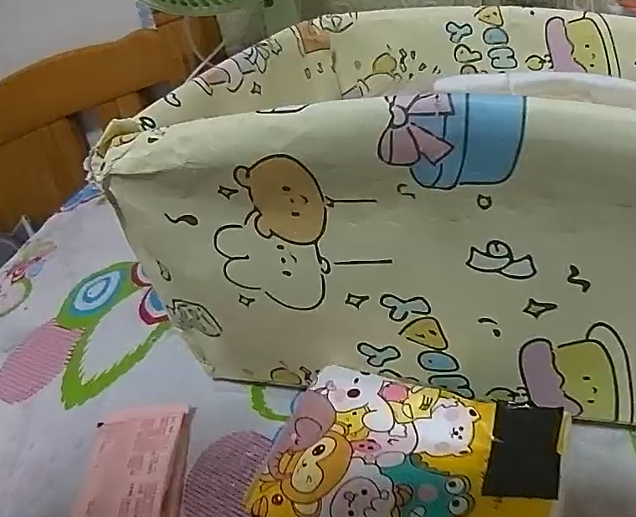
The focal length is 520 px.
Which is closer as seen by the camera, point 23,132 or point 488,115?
point 488,115

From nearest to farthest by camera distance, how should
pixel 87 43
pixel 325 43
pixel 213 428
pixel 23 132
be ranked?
pixel 213 428, pixel 325 43, pixel 87 43, pixel 23 132

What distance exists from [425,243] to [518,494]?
0.059 meters

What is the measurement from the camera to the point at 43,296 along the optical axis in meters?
0.290

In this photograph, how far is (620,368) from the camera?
11.1cm

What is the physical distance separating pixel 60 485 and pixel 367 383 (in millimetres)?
126

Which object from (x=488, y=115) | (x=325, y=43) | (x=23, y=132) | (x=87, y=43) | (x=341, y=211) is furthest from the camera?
(x=23, y=132)

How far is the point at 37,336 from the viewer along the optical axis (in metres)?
0.254

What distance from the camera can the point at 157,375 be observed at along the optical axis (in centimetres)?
20.0

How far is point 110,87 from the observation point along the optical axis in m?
0.692

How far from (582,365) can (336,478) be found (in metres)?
0.068

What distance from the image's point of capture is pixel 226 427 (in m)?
0.167

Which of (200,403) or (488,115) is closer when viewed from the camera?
(488,115)

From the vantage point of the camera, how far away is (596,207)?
0.091m

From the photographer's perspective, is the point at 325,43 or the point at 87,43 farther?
the point at 87,43

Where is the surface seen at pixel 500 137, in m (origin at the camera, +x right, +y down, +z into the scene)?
(0.032, -0.024, 0.090)

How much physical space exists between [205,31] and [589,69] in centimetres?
53.1

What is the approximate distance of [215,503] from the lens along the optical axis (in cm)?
14.3

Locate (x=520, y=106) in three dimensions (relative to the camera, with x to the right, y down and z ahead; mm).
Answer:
(35, -29, 86)

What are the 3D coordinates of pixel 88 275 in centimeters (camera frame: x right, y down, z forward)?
(-13.9, 0.3, 29.1)

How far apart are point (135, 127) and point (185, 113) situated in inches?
1.04

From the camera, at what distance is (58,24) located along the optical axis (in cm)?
68.0

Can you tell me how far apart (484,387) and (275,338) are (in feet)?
0.199
